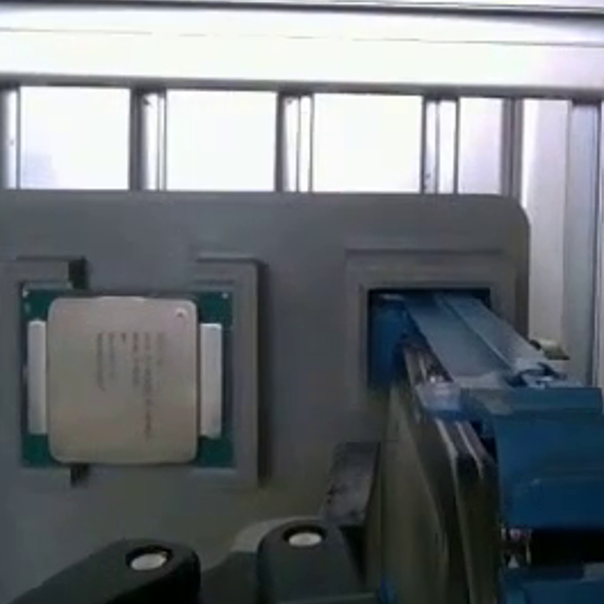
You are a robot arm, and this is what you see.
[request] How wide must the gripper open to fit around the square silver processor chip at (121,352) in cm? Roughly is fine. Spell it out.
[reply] Four centimetres.
